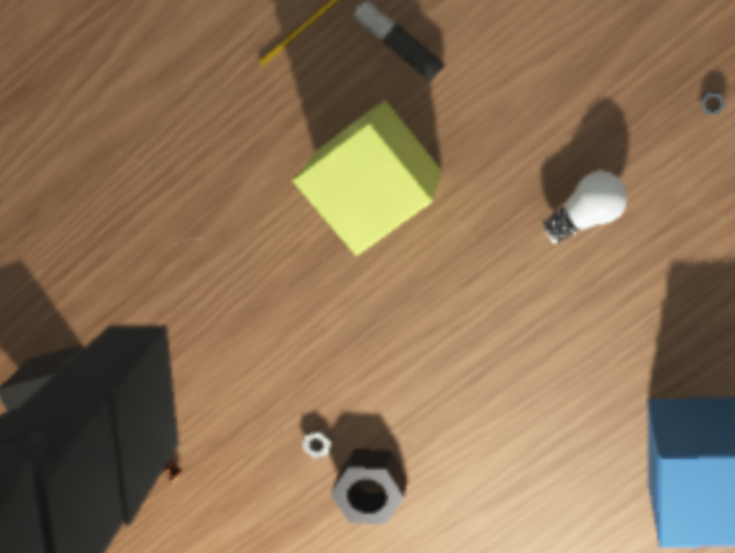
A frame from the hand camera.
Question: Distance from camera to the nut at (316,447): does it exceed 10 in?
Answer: Yes.

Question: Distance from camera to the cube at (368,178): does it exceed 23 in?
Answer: No.

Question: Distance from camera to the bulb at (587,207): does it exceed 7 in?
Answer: Yes.

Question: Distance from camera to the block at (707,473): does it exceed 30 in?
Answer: No.

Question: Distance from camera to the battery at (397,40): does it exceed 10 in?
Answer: Yes.

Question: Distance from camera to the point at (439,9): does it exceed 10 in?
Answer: Yes.

